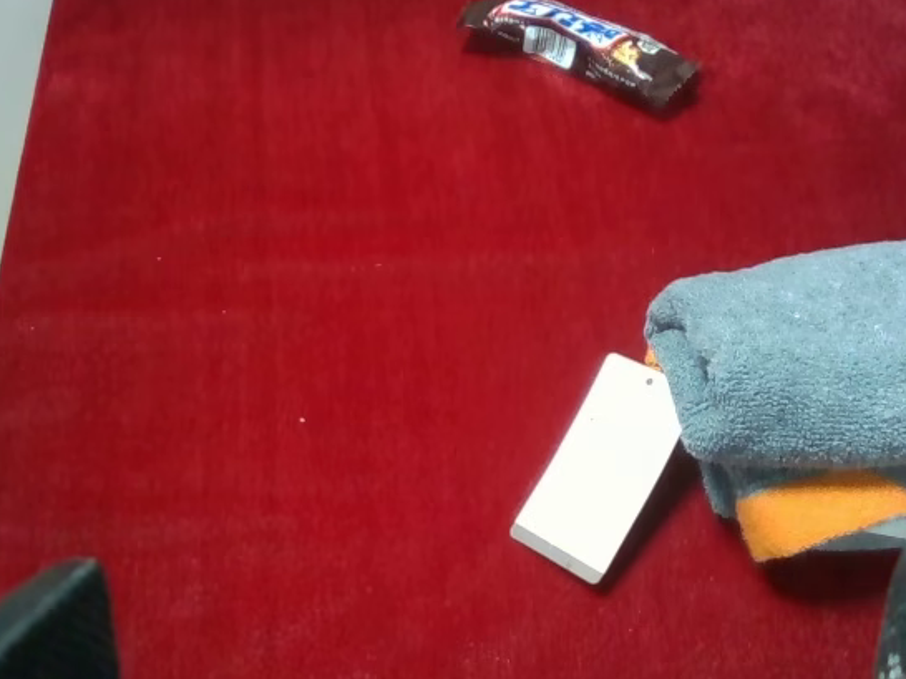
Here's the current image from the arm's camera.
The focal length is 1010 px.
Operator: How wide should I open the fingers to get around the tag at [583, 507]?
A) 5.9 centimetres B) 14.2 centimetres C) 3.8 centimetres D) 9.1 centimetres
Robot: C
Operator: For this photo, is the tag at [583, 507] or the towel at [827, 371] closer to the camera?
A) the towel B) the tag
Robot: A
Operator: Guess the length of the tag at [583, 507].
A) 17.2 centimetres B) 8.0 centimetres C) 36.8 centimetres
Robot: B
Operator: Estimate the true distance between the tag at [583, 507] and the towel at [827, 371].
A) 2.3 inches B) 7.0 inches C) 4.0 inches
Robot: C
